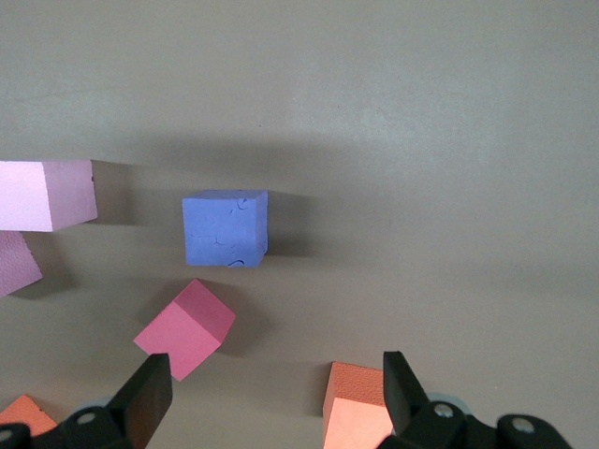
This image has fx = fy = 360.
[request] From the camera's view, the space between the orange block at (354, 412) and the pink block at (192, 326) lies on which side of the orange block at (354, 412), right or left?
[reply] Left
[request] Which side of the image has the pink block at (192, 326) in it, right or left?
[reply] Left
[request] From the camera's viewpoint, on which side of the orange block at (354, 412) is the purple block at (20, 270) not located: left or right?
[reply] Right
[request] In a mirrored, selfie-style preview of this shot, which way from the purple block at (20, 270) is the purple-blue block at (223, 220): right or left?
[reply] Left
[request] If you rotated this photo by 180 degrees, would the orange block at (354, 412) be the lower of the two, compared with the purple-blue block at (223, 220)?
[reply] No
